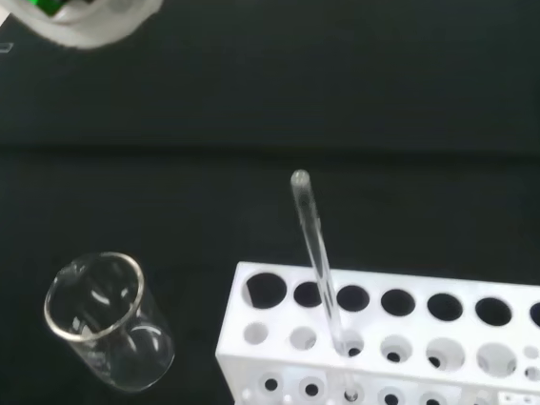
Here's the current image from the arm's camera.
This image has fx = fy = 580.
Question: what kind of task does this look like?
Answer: handling lab glassware

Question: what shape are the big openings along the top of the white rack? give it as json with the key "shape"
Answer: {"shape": "round"}

Question: I'd like the distance from the camera to the point at (169, 61).
Answer: 717 millimetres

Question: the rod @ (320, 260) further than 130 millimetres from cam
Write 1 for yes and 0 for no.
Answer: 1

Question: How far off is the point at (444, 173) from whoever took this picture?
Answer: 552 millimetres

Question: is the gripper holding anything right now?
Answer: nothing that can be seen

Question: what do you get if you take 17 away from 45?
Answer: 28

